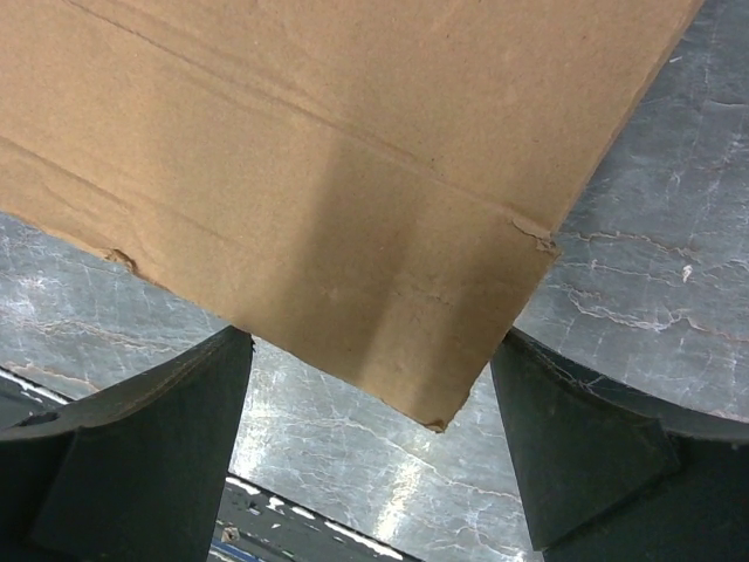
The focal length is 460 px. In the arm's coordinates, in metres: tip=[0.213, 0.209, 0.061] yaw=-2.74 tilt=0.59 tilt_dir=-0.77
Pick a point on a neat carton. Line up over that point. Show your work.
Neat carton: pixel (346, 175)
Going straight down, the gripper lands at: (368, 334)
Offset right in the picture ≈ 0.001 m
Offset up in the picture ≈ 0.054 m
Picture right, in the arm's axes = (cos(yaw), sin(yaw)) = (cos(-2.74), sin(-2.74)) = (-0.920, -0.391)
Picture up, in the arm's axes = (-sin(yaw), cos(yaw)) = (0.391, -0.920)
Move = offset right × picture right + offset up × picture up = 0.001 × (-0.920, -0.391) + 0.054 × (0.391, -0.920) = (0.020, -0.050) m
Goal = tip + move = (0.213, 0.209) + (0.020, -0.050) = (0.233, 0.159) m
Distance to move = √(0.020² + (-0.050)²) = 0.054 m
Lined up before the move (within 0.02 m)? 0.054 ≥ 0.02, so no
